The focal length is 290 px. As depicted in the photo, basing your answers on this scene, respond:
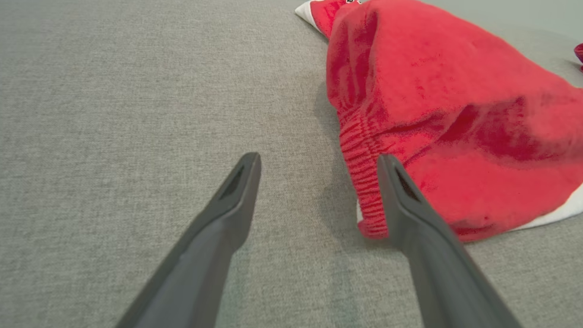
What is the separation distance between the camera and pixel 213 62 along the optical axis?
0.733ft

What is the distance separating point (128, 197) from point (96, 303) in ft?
0.16

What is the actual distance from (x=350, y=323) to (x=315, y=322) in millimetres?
16

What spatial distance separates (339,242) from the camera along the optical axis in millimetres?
148

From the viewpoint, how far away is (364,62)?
157 mm

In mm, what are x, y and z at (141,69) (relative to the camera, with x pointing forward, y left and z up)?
(207, 107, 68)

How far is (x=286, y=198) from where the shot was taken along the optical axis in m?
0.16

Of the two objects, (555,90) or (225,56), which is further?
(225,56)

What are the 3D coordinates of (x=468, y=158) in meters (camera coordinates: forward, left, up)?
(0.155, -0.098, 0.003)

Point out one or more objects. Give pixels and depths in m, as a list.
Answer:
- shorts (460, 116): 0.142 m
- gathered waistband (364, 180): 0.134 m

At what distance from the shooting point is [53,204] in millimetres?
139

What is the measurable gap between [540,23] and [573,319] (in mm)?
1007

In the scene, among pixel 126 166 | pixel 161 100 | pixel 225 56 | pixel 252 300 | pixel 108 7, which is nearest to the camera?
pixel 252 300

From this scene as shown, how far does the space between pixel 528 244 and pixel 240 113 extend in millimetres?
193

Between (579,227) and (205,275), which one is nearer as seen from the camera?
(205,275)

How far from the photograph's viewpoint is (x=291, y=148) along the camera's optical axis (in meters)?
0.18

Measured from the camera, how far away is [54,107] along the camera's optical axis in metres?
0.17

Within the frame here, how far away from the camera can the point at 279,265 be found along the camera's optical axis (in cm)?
13.8
